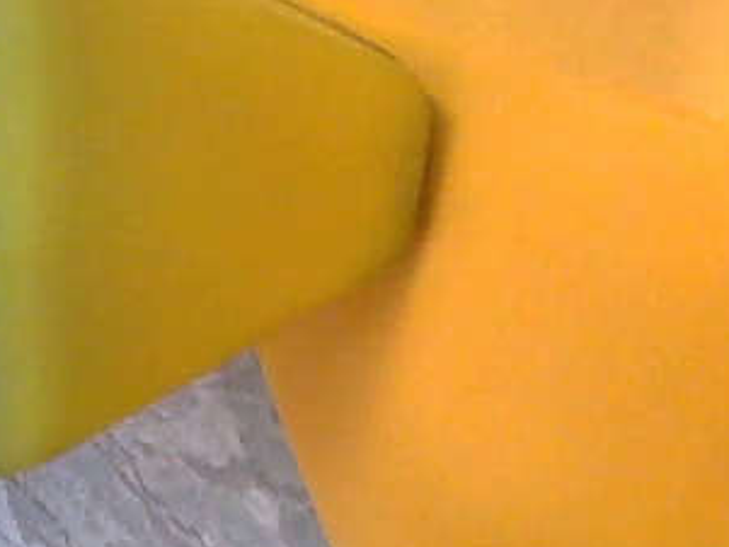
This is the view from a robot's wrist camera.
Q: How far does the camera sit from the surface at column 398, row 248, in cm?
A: 7.9
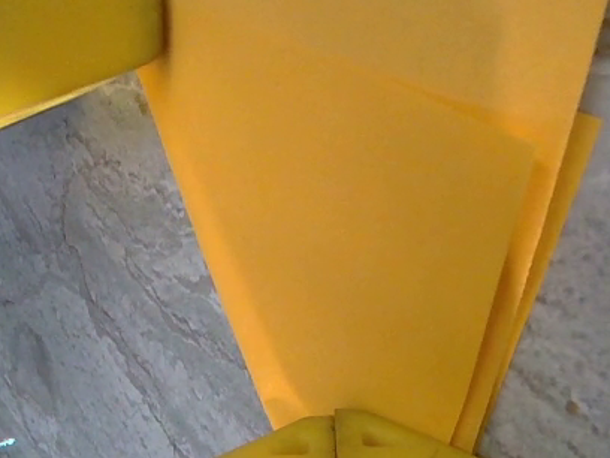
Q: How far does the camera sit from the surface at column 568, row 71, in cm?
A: 5.9
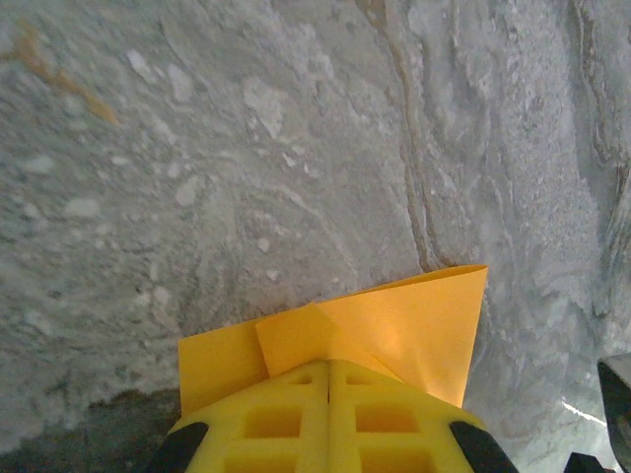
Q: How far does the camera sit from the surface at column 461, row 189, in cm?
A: 11.6
